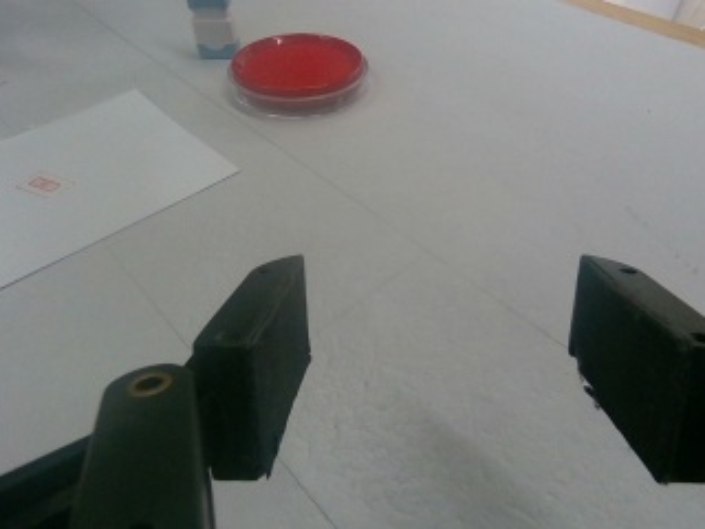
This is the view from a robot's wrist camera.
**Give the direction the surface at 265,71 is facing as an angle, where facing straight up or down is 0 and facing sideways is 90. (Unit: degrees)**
Approx. 4 degrees

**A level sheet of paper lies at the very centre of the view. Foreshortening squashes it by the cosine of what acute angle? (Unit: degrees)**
Approx. 43 degrees

